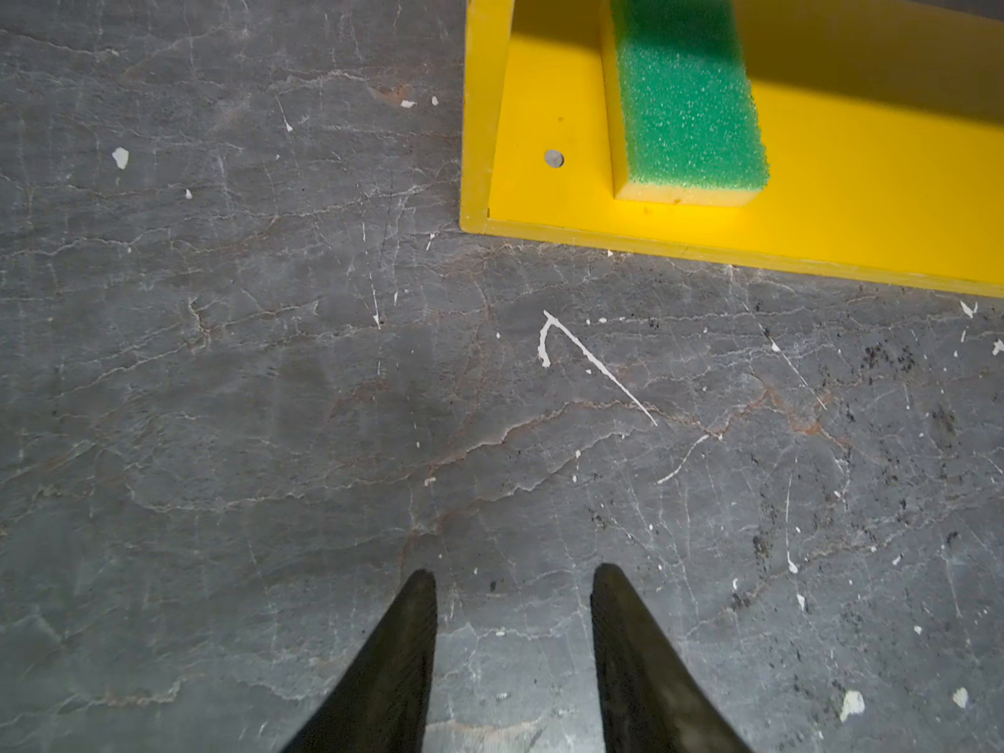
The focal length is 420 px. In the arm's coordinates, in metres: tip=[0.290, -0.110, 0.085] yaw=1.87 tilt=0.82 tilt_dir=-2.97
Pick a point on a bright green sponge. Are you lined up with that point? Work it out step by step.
Bright green sponge: pixel (687, 98)
Spot straight below the gripper: (486, 567)
Gap right in the picture ≈ 0.090 m
Gap up in the picture ≈ 0.193 m
Picture right, in the arm's axes = (cos(yaw), sin(yaw)) = (cos(1.87), sin(1.87)) = (-0.295, 0.956)
Picture up, in the arm's axes = (-sin(yaw), cos(yaw)) = (-0.956, -0.295)
Move = gap right × picture right + gap up × picture up = 0.090 × (-0.295, 0.956) + 0.193 × (-0.956, -0.295) = (-0.211, 0.029) m
Goal = tip + move = (0.290, -0.110) + (-0.211, 0.029) = (0.079, -0.081) m
Length of the move = √((-0.211)² + 0.029²) = 0.213 m
Lined up (within 0.02 m)? 0.213 ≥ 0.02, so no
